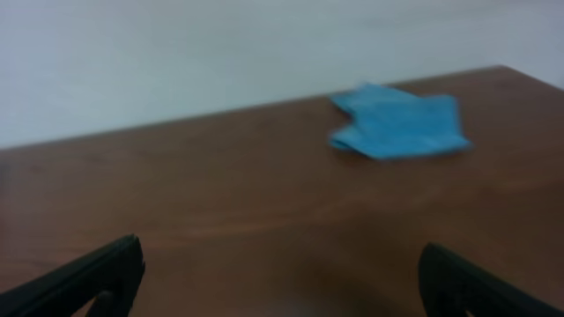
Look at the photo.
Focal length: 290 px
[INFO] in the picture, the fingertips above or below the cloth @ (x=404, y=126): Below
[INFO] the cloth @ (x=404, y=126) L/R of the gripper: Right
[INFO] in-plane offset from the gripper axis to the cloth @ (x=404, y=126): 19.4 cm to the right, 7.1 cm down
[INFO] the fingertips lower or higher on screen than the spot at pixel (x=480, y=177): Lower
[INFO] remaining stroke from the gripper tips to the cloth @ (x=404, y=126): 35.9 cm
